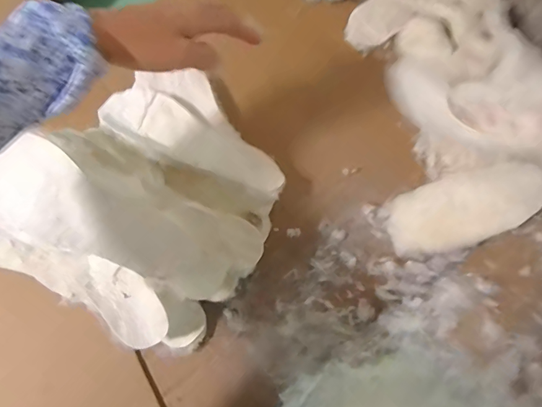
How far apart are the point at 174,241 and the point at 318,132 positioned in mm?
269

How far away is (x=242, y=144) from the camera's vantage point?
550 millimetres

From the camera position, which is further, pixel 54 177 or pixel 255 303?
pixel 255 303

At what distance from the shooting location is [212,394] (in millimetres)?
511

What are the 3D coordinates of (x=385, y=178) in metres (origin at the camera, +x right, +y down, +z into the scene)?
(0.159, -0.035, 0.575)

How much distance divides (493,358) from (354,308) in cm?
15.8

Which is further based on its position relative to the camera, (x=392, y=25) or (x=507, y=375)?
(x=392, y=25)

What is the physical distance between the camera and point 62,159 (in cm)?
43.2

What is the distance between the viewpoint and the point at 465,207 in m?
0.502

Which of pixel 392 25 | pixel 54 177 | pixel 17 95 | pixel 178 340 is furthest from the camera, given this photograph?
pixel 392 25

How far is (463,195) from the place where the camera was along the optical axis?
0.509 m

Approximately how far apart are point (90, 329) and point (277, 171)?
1.054ft

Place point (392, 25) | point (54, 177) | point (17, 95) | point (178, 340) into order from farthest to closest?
point (392, 25)
point (178, 340)
point (54, 177)
point (17, 95)

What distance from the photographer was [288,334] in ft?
1.718

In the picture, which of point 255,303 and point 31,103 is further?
point 255,303

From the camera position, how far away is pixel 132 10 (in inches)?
11.80

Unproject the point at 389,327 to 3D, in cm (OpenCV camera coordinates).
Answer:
(13.3, 13.9, 46.5)

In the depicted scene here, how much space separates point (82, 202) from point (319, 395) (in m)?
0.343

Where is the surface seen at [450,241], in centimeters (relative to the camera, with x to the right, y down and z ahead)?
(21.7, 4.6, 50.6)

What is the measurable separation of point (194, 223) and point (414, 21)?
0.443 m

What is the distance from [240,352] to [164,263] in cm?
17.1

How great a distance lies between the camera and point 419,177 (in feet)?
1.885

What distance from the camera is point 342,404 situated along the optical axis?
471mm
